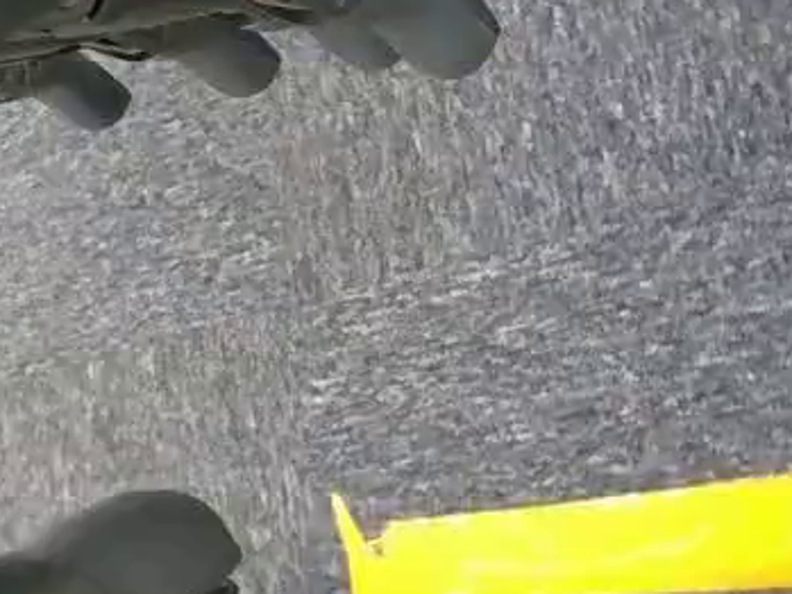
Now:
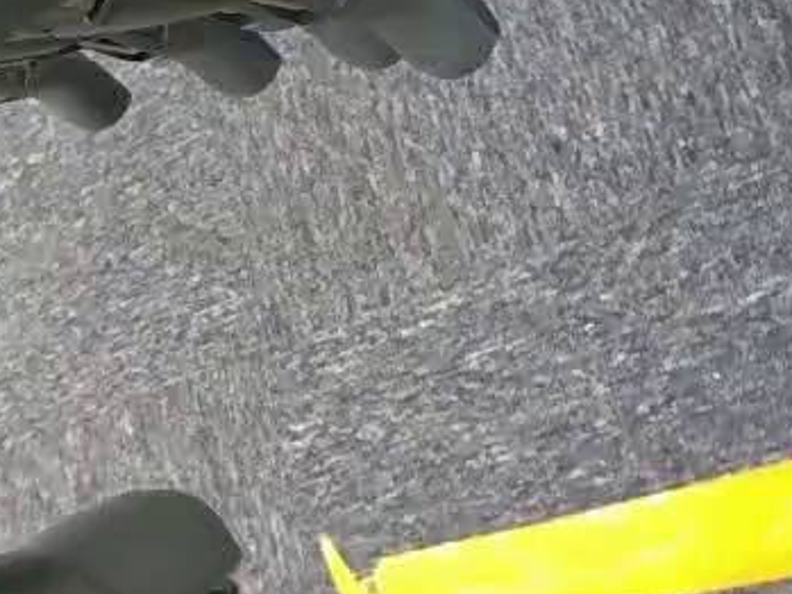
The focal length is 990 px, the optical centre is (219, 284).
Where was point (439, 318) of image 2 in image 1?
[472, 289]
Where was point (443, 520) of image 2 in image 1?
[457, 491]
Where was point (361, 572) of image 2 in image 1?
[370, 533]
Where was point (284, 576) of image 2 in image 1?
[293, 529]
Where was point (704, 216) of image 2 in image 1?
[757, 212]
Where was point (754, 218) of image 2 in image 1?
out of view
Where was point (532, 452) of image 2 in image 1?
[552, 433]
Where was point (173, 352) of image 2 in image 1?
[200, 295]
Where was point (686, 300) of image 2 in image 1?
[728, 296]
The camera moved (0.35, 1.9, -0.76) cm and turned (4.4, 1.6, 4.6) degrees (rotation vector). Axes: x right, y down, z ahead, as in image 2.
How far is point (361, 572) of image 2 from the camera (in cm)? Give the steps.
Same point in image 1: (370, 533)
Lens distortion: small
Without the rotation = (370, 533) rotated by (-4.4, -1.6, -4.6) degrees = (368, 602)
Shift in y = 602 - 572 = 30 px
Pixels from centre = 602 - 284 = 318 px
Depth = (focal length · move down - pixels from centre · move ahead) / shift = (990 · 1.9 - 318 · (-0.76)) / 30 = (1881 - (-241.68)) / 30 = 2122.68 / 30 = 70.8 cm
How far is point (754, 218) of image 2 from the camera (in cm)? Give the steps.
Same point in image 1: out of view, so can't triangulate
Depth ≈ 57.9 cm
